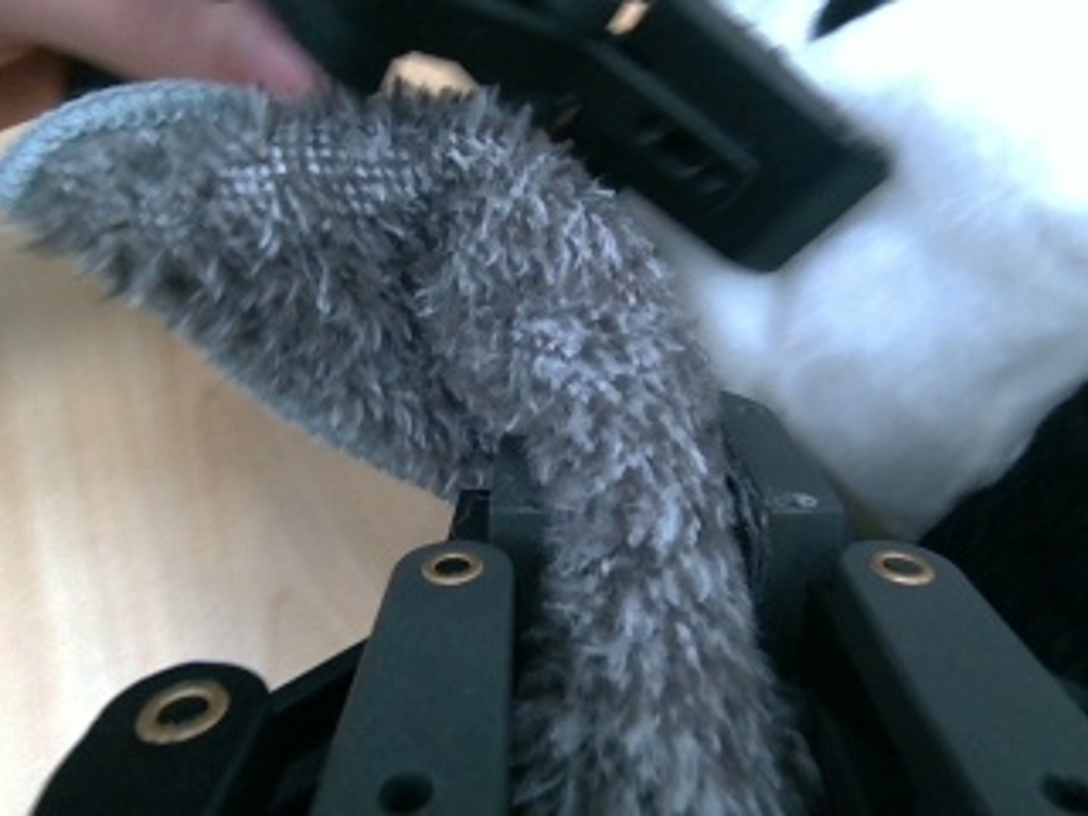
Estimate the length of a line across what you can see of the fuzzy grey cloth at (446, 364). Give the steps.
True span ~ 10.2 cm
Endpoints: (193, 82), (788, 745)
Span in the image = sqrt((788 - 193)**2 + (745 - 82)**2) = 891 px
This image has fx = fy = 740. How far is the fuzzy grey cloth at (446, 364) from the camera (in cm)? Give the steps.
Depth = focal length * true span / span in the image = 740 * 10.2 / 891 = 8.5 cm
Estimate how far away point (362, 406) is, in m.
0.108
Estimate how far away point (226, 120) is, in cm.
9.2
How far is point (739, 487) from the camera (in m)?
0.083
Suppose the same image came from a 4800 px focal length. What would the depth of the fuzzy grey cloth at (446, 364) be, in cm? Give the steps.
Depth = focal length * true span / span in the image = 4800 * 10.2 / 891 = 54.9 cm
